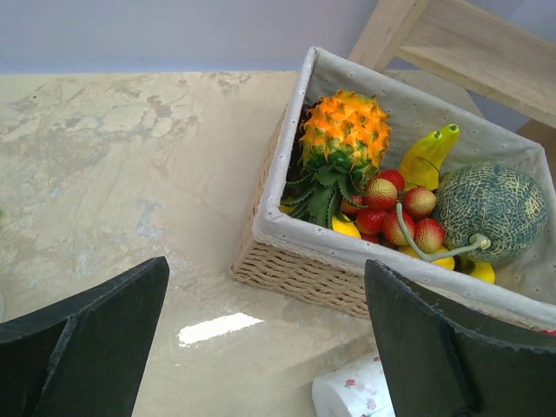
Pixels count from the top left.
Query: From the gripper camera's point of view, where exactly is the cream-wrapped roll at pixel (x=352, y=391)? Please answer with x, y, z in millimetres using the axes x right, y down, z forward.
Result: [67, 177, 330]
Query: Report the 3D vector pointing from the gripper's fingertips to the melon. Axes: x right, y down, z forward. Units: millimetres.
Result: [230, -36, 208]
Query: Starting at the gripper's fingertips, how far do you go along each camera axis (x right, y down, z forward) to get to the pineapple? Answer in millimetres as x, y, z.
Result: [70, -94, 197]
